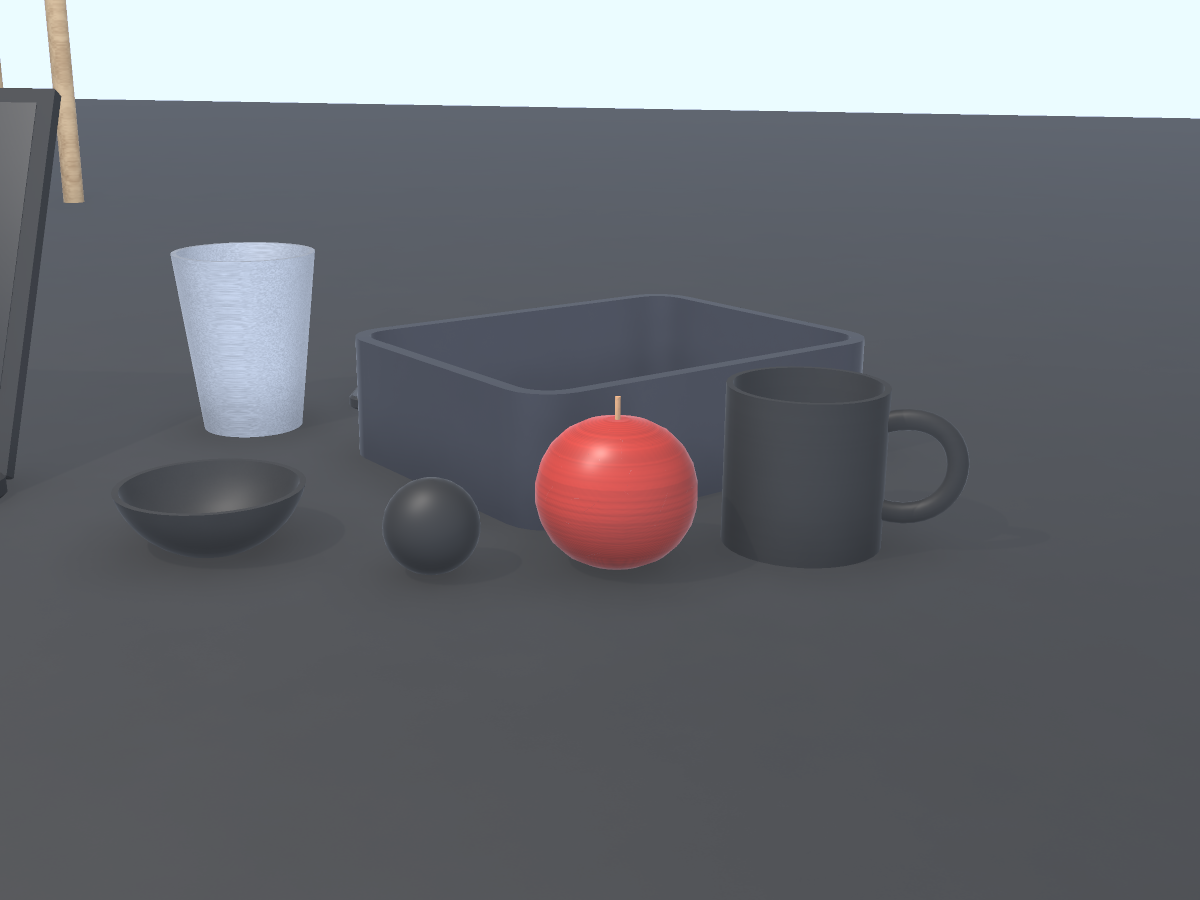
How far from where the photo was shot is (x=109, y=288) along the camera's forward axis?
51.50 inches

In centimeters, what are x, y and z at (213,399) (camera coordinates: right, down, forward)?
(-22.7, -3.0, 81.7)

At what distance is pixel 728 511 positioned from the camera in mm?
645

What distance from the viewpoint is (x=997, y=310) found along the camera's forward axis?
4.090ft

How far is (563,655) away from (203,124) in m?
3.653

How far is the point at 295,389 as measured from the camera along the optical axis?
0.830 meters

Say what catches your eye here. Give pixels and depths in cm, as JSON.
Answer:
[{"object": "ball", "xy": [431, 526], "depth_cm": 58.8}]

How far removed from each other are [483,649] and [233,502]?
0.645 feet

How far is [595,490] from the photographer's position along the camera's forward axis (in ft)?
1.922

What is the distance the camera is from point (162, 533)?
607mm

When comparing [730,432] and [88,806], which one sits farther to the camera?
[730,432]

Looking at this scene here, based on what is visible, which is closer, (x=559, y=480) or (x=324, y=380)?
(x=559, y=480)

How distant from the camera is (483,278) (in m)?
1.387

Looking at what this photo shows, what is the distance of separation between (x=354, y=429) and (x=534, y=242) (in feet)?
2.747

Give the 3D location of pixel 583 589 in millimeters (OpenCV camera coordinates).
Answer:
(-7, 60, 598)

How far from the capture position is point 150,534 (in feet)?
2.007

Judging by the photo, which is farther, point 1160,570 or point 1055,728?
point 1160,570

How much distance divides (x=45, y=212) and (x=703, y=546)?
396 mm
